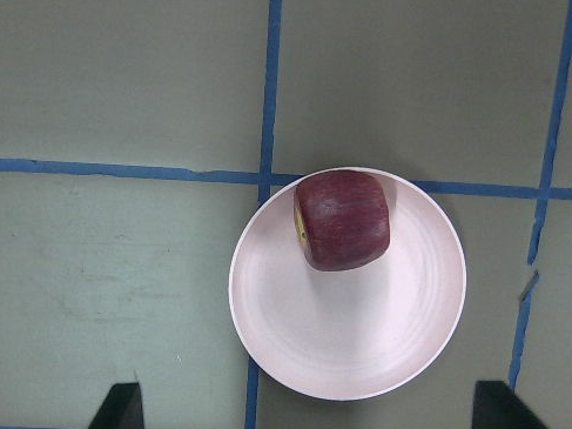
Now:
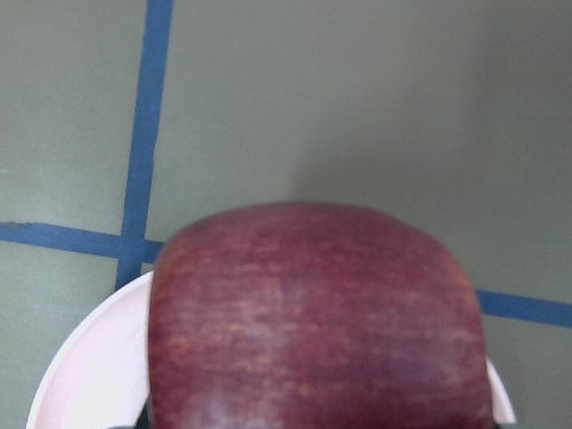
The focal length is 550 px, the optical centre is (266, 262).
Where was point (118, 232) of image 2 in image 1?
[258, 171]
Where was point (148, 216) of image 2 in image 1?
[272, 162]
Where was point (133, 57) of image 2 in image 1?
[260, 84]
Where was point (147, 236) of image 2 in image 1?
[272, 172]
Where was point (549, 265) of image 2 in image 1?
[467, 165]
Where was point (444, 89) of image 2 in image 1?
[409, 86]
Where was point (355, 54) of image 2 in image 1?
[366, 73]
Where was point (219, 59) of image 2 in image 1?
[302, 81]
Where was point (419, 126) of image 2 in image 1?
[399, 104]
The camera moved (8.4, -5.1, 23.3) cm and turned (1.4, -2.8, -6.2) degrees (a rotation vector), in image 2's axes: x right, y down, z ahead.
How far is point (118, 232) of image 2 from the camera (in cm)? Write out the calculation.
Same point in image 1: (258, 171)
Lens distortion: small
Corrected for the turn = (258, 171) rotated by (-1.4, 2.8, 6.2) degrees = (294, 186)
Parallax in x = 294 - 118 = 176 px
Pixels from centre = 294 - 266 = 28 px
Depth = (focal length * move right - pixels from centre * move ahead) / parallax = (550 * 8.4 - 28 * 23.3) / 176 = (4620 - 652.4) / 176 = 3967.6 / 176 = 22.5 cm
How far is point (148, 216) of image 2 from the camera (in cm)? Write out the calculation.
Same point in image 1: (272, 162)
Lens distortion: small
Corrected for the turn = (272, 162) rotated by (-1.4, 2.8, 6.2) degrees = (309, 178)
Parallax in x = 309 - 148 = 161 px
Pixels from centre = 309 - 266 = 43 px
Depth = (focal length * move right - pixels from centre * move ahead) / parallax = (550 * 8.4 - 43 * 23.3) / 161 = (4620 - 1001.9) / 161 = 3618.1 / 161 = 22.5 cm
